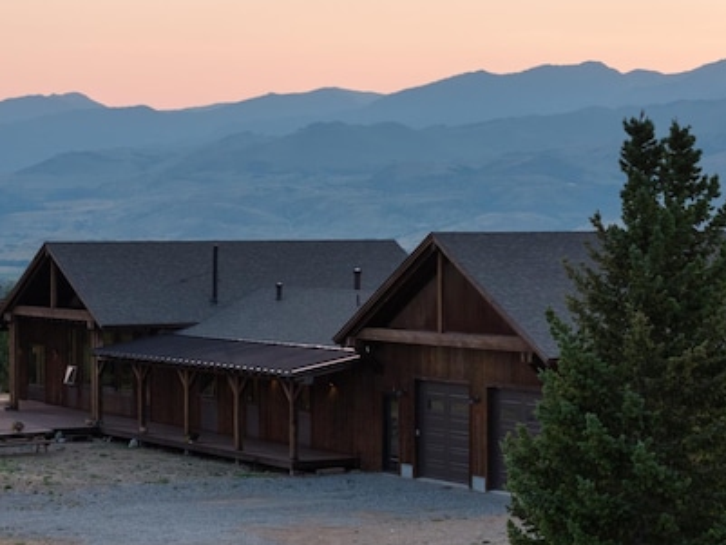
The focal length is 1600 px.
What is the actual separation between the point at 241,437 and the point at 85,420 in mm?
6136

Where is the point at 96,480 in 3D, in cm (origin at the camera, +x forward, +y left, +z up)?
(3054, 509, -399)

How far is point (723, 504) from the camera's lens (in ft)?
45.8

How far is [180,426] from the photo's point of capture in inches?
1483

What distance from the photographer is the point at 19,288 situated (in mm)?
42193

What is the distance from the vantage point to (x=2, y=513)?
85.1 feet

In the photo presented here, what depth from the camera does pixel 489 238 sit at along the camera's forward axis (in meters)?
30.3

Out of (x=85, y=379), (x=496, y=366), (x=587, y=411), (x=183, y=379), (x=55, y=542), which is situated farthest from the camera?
(x=85, y=379)

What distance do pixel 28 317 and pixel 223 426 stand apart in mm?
10040

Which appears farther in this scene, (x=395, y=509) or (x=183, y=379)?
(x=183, y=379)

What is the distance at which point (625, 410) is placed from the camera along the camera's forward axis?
541 inches

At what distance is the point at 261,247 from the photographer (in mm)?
44481

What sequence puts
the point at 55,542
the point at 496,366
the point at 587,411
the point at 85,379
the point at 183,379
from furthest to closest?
the point at 85,379 > the point at 183,379 > the point at 496,366 > the point at 55,542 > the point at 587,411

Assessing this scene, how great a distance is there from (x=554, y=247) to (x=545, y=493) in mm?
17169

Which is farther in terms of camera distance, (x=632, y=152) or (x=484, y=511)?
(x=484, y=511)

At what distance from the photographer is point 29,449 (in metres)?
35.2

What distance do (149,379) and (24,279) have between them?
5812mm

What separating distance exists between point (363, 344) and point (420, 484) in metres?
3.24

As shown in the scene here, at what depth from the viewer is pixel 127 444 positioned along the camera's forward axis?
121 feet

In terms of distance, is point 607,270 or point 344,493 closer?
point 607,270

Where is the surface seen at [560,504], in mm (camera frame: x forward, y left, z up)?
(14078, -1730, -2032)

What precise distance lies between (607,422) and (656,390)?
1.75 ft

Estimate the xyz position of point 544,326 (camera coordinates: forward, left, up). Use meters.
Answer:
(27.43, -3.10, -0.93)
